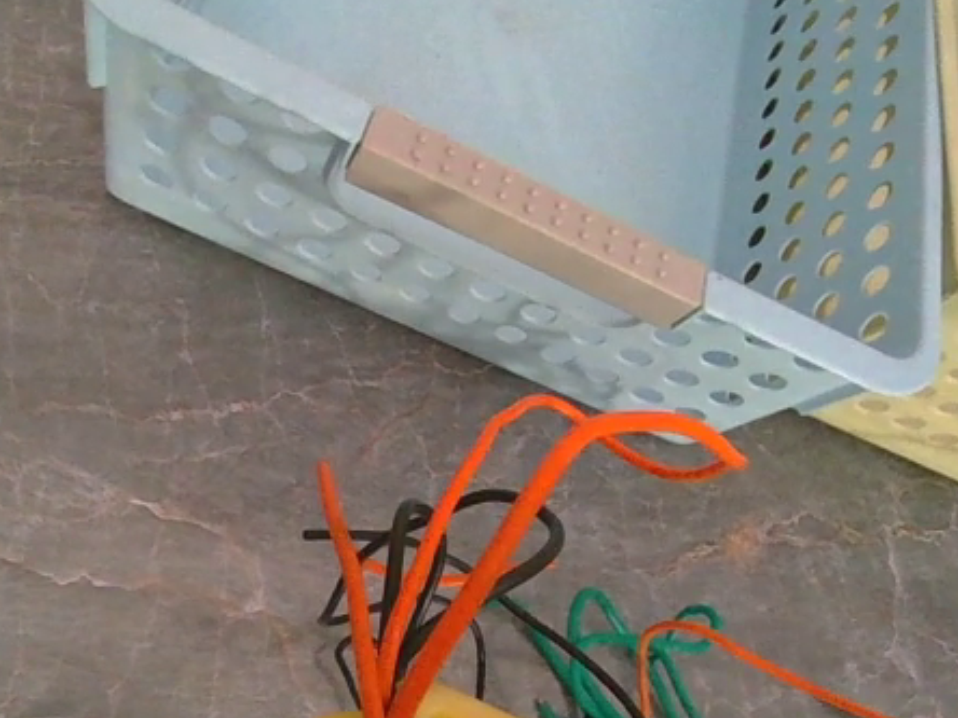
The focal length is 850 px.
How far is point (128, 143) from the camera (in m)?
0.205
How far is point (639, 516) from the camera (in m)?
0.257
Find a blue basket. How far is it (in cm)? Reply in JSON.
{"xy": [706, 74], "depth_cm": 32.7}
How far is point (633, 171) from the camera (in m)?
0.298
